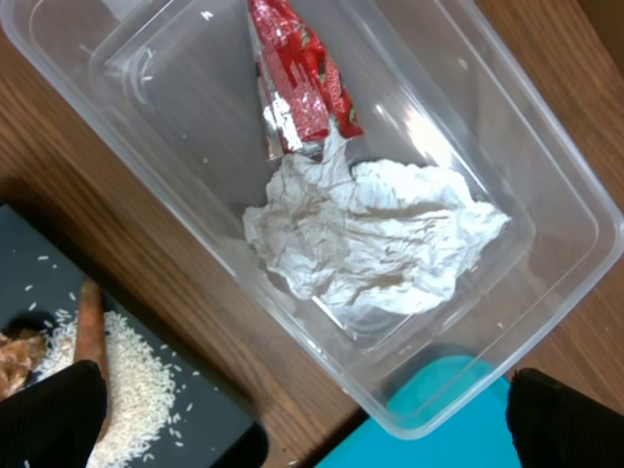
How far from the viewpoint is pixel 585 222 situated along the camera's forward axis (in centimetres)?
25.9

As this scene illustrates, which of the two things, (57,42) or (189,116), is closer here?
(57,42)

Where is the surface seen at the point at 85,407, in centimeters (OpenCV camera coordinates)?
(-4.7, 3.6, 8.7)

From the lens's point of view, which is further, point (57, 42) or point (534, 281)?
point (534, 281)

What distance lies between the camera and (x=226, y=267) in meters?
0.218

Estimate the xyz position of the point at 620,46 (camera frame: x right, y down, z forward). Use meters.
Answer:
(0.245, -0.149, 0.334)

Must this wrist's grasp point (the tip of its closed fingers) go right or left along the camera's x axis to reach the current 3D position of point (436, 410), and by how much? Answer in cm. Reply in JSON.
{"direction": "right", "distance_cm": 7.5}

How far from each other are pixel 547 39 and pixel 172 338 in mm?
377

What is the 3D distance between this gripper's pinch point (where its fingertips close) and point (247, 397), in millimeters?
265

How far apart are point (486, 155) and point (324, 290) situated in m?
0.170

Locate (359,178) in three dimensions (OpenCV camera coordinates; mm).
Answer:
(34, -40, 308)

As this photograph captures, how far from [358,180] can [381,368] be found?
15.3cm

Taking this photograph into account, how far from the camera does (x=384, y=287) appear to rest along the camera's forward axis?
292 mm

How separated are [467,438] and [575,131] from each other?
0.906 feet

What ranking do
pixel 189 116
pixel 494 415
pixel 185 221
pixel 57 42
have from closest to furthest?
1. pixel 185 221
2. pixel 57 42
3. pixel 189 116
4. pixel 494 415

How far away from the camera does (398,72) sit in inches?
12.53

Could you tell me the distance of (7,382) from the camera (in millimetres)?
288

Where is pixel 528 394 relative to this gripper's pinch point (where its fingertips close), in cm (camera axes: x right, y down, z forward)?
(4.7, 0.0, -0.7)

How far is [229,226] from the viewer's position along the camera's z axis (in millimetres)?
311

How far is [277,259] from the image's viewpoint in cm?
28.4

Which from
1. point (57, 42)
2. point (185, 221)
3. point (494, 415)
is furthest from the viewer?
point (494, 415)

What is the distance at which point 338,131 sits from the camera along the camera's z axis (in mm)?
286

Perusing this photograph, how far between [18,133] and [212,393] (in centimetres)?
23.5

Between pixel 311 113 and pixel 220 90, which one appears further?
pixel 220 90

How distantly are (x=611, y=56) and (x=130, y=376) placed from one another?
18.02 inches

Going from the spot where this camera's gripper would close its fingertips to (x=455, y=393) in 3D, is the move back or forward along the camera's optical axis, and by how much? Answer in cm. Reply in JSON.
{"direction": "forward", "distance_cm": 15.9}

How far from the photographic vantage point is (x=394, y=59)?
31.7 cm
